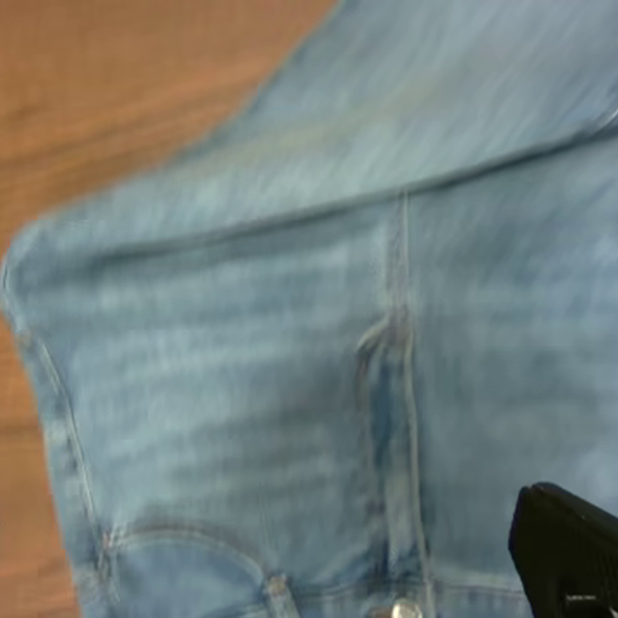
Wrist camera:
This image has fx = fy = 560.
camera to the denim seen at x=438, y=297 distance pls
Roughly is fine.
~31 centimeters
Side of the denim seen at x=438, y=297 with respect to the end effector: left or right?
right
